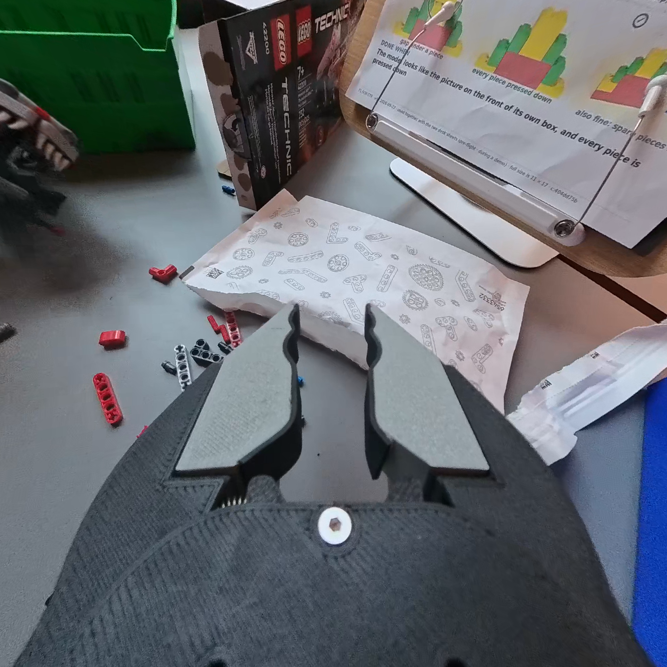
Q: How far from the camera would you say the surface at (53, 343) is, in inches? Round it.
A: 8 in
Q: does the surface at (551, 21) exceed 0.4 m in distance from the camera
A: No
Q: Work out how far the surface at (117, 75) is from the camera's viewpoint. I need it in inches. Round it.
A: 11 in
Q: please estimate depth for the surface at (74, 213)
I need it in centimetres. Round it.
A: 28 cm
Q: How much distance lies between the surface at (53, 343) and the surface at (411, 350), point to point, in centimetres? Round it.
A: 25 cm
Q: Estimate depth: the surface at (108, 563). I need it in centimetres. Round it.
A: 5 cm
